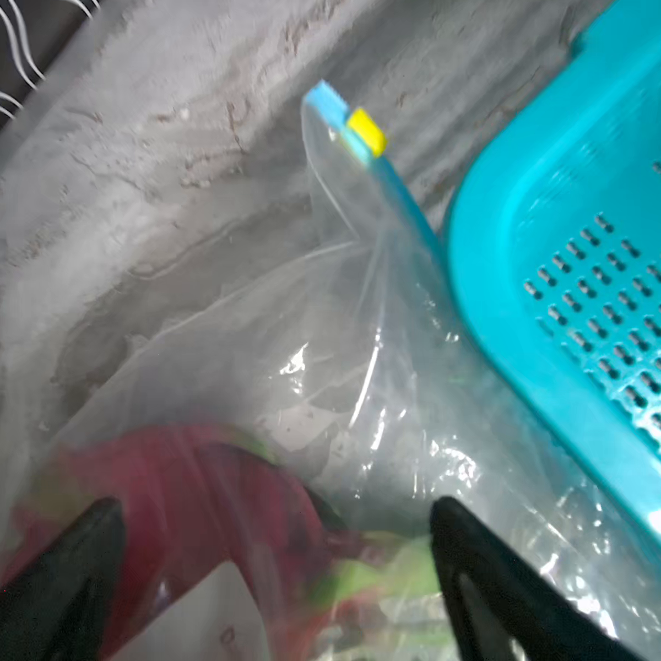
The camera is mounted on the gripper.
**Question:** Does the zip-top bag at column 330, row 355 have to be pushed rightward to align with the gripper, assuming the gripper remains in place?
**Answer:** no

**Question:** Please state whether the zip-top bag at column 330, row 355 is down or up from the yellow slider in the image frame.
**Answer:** down

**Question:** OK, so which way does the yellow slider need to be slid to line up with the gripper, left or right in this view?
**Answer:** left

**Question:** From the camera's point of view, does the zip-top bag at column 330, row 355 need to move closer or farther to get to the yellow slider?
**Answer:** closer

